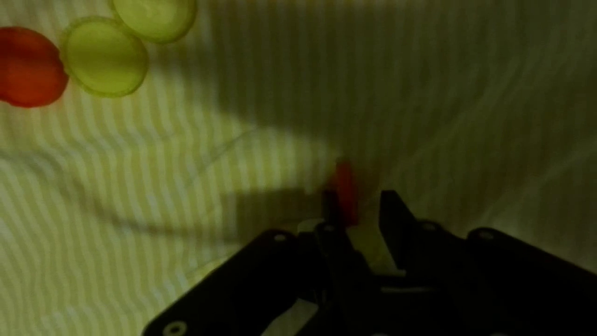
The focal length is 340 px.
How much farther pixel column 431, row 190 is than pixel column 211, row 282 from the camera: 3.0 in.
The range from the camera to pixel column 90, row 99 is 5.9 in.
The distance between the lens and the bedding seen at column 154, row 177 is 6.5 in.
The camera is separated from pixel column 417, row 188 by 6.8 in.
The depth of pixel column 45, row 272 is 7.1 in.
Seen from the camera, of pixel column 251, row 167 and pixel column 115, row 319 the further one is pixel column 115, row 319.
